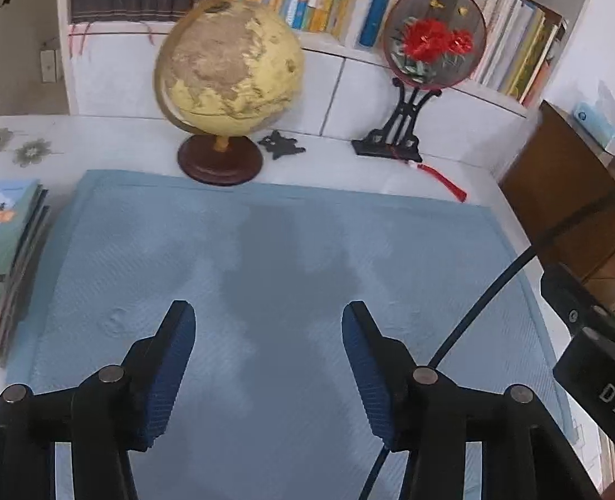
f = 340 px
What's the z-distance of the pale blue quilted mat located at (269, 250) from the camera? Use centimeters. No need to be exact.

43 centimeters

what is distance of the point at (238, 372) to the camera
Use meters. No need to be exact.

0.33 meters

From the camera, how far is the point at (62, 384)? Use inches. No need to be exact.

10 inches

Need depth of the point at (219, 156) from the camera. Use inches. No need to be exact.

20 inches

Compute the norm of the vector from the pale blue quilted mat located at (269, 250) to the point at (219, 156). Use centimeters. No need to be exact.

18 centimeters

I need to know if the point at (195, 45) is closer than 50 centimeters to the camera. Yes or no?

yes

